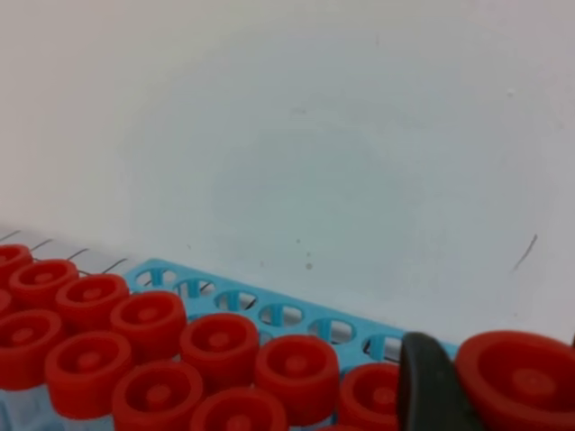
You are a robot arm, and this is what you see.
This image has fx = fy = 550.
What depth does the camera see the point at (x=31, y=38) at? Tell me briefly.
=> 50.1 cm.
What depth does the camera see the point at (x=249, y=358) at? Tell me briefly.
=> 20.6 cm.
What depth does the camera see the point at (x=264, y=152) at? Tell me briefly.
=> 42.9 cm.
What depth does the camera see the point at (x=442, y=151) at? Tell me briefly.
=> 36.8 cm.
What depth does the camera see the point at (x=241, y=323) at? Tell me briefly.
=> 22.6 cm.
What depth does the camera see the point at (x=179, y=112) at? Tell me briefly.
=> 45.3 cm.
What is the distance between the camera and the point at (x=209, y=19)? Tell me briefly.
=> 41.4 cm, roughly.
